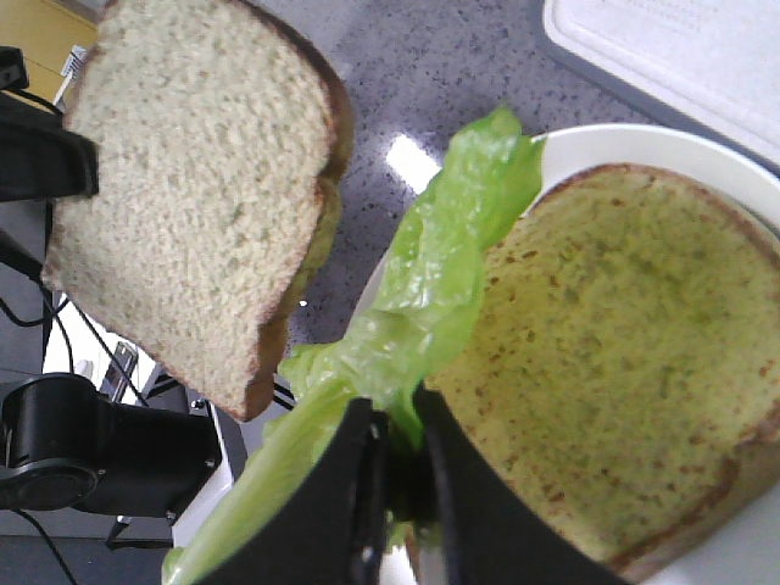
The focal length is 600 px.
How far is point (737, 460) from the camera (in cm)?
13.7
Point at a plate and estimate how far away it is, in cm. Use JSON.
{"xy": [740, 553], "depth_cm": 14.5}
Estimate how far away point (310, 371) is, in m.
0.15
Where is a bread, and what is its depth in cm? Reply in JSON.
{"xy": [215, 115], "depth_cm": 20.2}
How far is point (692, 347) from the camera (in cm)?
14.9
